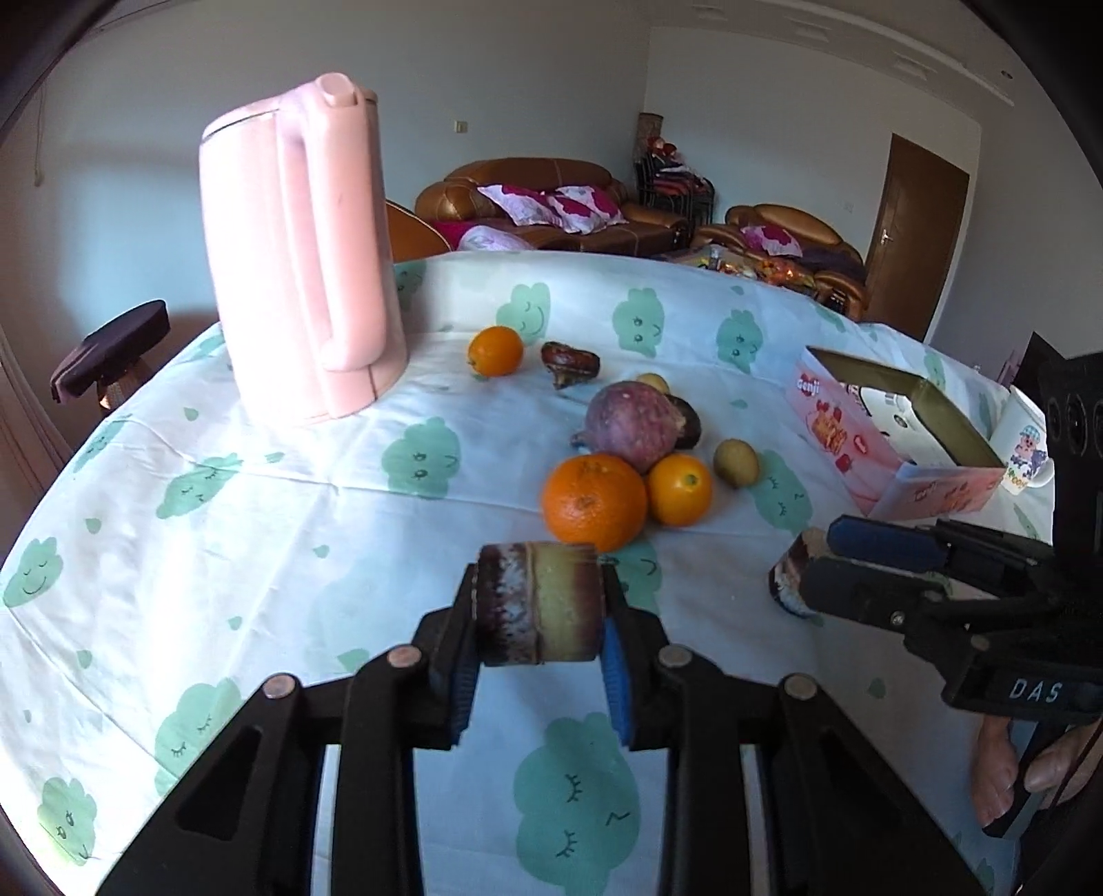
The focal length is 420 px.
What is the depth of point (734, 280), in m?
0.34
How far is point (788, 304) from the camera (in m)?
0.33
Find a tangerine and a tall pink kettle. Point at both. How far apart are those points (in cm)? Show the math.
Tangerine: pixel (595, 499), depth ≈ 17.5 cm
Tall pink kettle: pixel (289, 169), depth ≈ 14.9 cm
Difference across the image ≈ 22.9 cm
Depth difference = 17.5 - 14.9 = 2.6 cm
Distance = sqrt(difference across the image^2 + depth difference^2) = sqrt(22.9^2 + 2.6^2) = 23.0 cm
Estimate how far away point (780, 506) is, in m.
0.22
